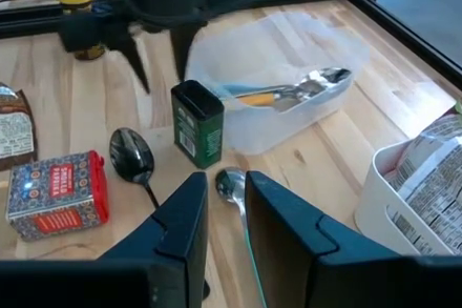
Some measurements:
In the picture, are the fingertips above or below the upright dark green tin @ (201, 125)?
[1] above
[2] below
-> 2
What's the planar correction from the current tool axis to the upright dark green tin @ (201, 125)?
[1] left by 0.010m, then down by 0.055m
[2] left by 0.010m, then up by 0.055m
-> 1
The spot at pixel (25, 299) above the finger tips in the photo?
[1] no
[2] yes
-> 1
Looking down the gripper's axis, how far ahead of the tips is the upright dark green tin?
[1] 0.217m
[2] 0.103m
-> 1
